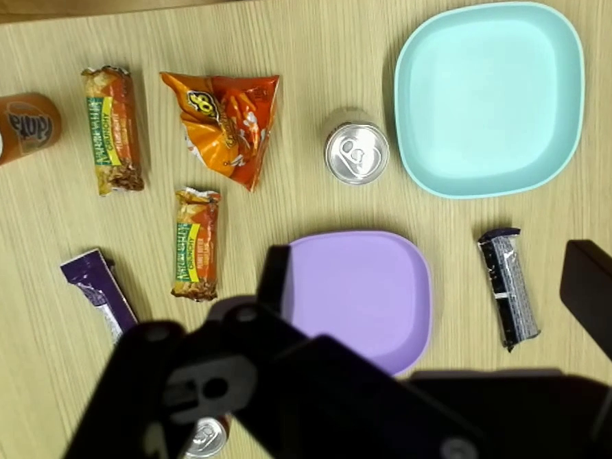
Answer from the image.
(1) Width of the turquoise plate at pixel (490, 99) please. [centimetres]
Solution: 18.7
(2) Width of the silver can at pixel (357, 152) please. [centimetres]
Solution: 5.4
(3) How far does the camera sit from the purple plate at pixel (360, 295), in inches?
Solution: 22.7
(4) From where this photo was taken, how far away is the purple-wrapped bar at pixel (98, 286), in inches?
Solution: 20.9
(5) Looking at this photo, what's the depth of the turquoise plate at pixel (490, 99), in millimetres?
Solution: 519
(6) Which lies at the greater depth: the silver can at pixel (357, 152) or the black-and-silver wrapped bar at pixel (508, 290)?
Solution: black-and-silver wrapped bar
